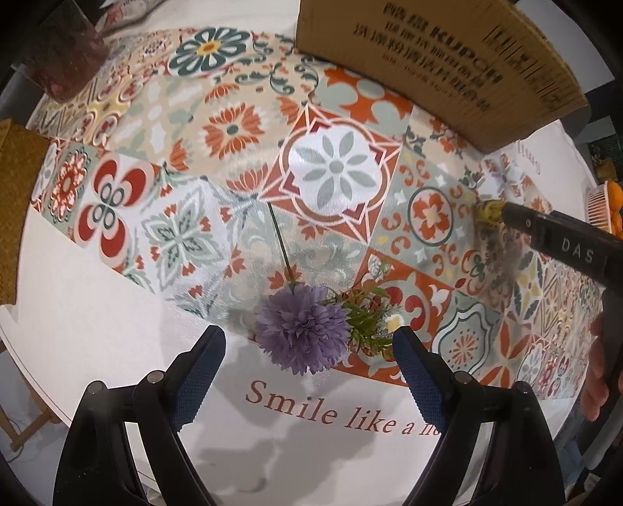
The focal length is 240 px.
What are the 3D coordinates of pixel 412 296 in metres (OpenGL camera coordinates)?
(0.086, -0.027, -0.186)

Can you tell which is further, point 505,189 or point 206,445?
point 505,189

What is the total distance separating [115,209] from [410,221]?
0.860 ft

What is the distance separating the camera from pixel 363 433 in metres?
0.18

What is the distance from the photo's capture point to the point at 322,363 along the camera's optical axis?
0.13 metres

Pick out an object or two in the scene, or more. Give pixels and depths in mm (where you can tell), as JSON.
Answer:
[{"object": "cardboard box", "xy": [440, 66]}, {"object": "purple flower", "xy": [302, 329], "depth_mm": 127}]

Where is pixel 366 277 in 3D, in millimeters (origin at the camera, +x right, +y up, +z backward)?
(45, -10, -182)

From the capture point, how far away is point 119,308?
163 mm

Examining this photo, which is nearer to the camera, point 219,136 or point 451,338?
point 219,136

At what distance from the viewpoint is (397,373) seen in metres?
0.19

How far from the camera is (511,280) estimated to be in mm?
198

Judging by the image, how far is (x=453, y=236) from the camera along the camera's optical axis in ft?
0.62

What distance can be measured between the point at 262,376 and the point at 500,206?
0.26 m

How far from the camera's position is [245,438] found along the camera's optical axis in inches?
6.91

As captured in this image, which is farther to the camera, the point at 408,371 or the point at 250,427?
the point at 250,427

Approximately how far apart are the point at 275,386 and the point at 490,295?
22.7cm

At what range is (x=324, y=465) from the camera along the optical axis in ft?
0.60

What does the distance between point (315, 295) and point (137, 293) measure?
0.501 feet
